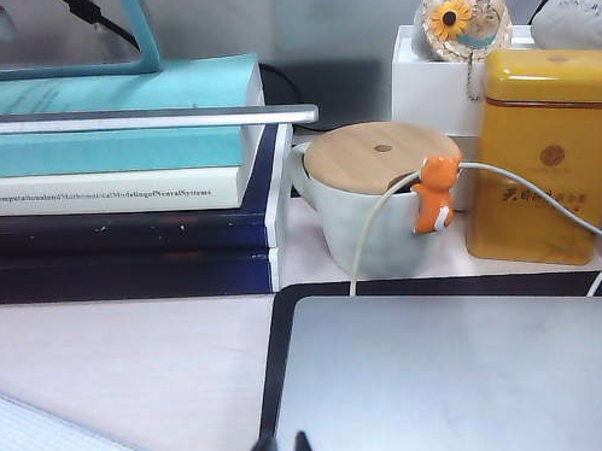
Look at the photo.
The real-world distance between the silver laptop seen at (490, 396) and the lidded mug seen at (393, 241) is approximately twelve centimetres.
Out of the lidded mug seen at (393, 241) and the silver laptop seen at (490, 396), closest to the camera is the silver laptop.
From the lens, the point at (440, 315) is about twenty-nine centimetres away.
